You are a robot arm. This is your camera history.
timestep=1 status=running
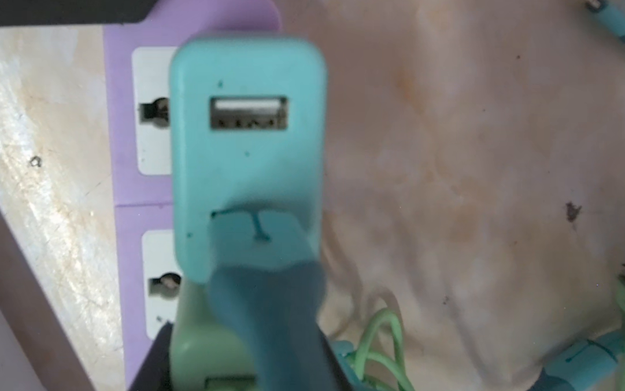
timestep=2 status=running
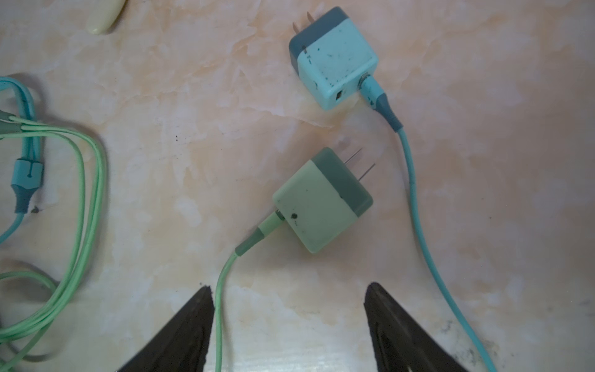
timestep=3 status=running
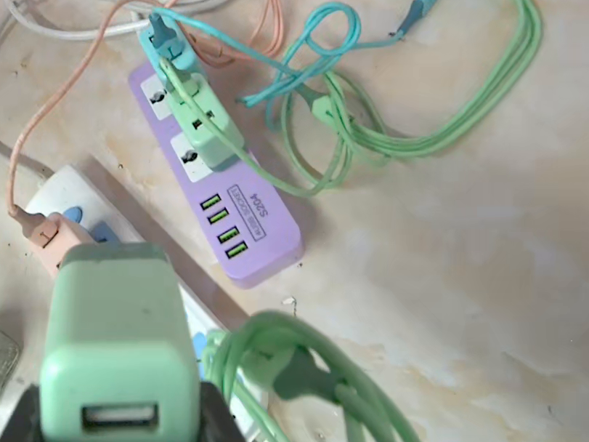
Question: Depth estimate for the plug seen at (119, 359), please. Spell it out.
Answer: Eight centimetres.

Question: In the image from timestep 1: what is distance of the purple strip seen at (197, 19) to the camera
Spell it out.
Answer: Nine centimetres.

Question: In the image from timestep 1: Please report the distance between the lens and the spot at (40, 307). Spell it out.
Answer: Fourteen centimetres.

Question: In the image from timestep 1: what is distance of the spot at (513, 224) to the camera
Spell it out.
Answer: Eighteen centimetres.

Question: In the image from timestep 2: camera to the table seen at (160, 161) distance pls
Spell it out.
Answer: Sixteen centimetres.

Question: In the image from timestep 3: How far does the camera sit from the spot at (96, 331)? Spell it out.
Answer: Eight centimetres.

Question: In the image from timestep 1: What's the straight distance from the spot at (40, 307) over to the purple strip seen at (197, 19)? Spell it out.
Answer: Twelve centimetres.

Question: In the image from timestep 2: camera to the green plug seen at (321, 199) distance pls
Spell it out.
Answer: Twelve centimetres.

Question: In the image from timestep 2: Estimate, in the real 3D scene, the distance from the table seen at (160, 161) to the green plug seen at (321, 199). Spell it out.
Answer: Thirteen centimetres.

